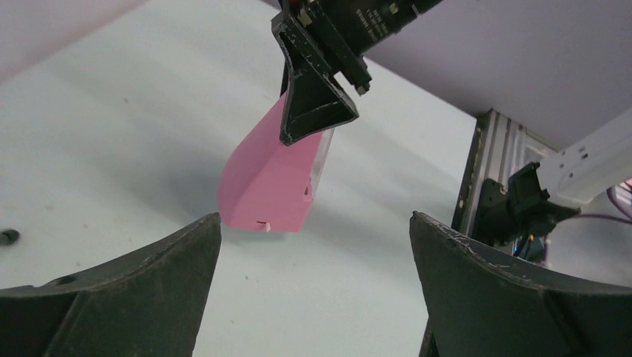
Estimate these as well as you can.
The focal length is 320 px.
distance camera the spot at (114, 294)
71 mm
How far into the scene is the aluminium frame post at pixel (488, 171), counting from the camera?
626 mm
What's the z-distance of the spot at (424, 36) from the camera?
675 mm
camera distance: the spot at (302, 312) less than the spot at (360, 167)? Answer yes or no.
Yes
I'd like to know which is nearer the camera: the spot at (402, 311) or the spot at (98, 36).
The spot at (402, 311)
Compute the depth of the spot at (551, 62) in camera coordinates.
609 mm
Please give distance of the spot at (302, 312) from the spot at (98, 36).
568 mm
